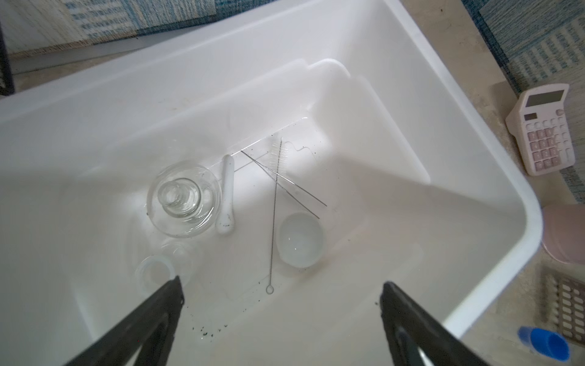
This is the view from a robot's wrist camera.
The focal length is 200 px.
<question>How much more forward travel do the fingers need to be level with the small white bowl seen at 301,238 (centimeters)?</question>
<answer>About 15.5cm, forward only.</answer>
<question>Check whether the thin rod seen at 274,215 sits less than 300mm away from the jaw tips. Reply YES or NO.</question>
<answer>YES</answer>
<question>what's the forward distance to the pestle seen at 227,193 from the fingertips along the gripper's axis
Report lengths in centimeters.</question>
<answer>Around 17.7cm forward.</answer>
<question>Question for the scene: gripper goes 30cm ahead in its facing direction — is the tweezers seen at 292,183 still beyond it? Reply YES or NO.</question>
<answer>NO</answer>
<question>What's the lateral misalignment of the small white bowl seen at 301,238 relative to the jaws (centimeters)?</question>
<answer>Approximately 3.0cm right.</answer>
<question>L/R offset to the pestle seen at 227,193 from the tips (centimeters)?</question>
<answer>I'd say 6.9cm left.</answer>
